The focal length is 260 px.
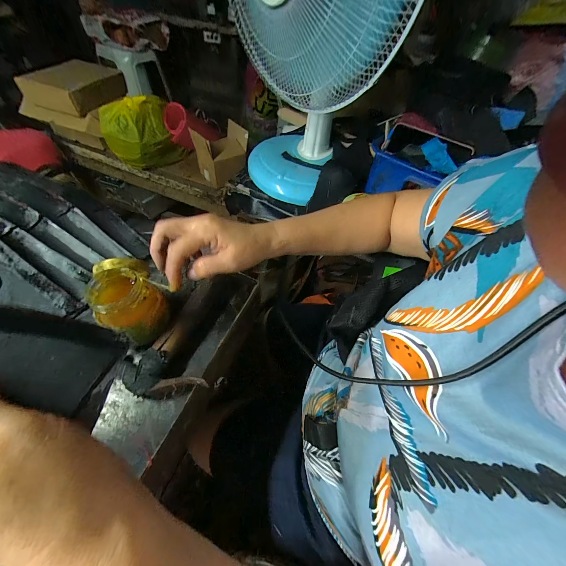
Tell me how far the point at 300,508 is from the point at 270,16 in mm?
774

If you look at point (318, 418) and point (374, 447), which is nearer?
point (374, 447)

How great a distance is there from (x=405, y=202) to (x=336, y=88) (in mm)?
270

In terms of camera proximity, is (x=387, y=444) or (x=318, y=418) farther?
(x=318, y=418)

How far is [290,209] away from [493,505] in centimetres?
60.0

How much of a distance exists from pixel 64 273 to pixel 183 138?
2.548 feet

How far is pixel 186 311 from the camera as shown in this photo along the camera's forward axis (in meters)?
0.315

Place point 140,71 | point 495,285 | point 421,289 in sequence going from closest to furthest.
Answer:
point 495,285, point 421,289, point 140,71

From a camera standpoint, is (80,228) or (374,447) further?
(80,228)

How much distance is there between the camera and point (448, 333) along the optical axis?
0.211 m

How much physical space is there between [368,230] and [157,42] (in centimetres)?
223.8

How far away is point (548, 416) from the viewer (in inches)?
4.63

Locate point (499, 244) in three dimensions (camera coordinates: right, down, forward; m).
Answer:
(0.158, -0.028, 0.188)

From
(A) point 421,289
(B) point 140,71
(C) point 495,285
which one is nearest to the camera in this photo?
(C) point 495,285

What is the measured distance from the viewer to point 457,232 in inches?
9.32

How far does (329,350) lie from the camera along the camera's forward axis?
424 mm

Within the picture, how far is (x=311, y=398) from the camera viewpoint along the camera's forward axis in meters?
0.364

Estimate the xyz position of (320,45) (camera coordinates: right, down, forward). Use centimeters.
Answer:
(5.9, -37.2, 40.3)

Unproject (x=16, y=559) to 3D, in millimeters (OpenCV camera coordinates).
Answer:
(-104, 108, 101)

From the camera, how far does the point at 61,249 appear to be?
13.95 inches

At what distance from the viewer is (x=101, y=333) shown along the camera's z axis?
172mm

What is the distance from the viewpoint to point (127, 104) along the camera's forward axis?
0.859 metres

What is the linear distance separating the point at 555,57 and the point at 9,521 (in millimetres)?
990
